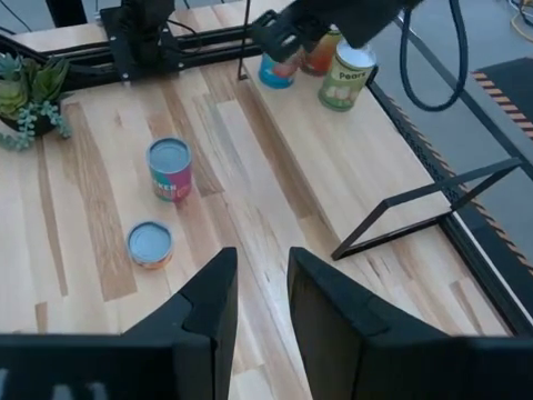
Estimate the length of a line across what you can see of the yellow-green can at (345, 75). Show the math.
Physical size ~ 6.3 cm
Edges: (329, 69), (365, 83)
Size in the image = sqrt((365 - 329)**2 + (83 - 69)**2) = 39 px
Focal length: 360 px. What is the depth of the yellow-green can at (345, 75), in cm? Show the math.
Distance from the camera = focal length * physical size / size in the image = 360 * 6.3 / 39 = 58.2 cm
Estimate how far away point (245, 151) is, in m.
0.638
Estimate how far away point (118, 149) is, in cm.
61.7
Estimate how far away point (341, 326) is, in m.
0.067
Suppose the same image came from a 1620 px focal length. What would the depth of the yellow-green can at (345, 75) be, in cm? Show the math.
Distance from the camera = focal length * physical size / size in the image = 1620 * 6.3 / 39 = 261.7 cm
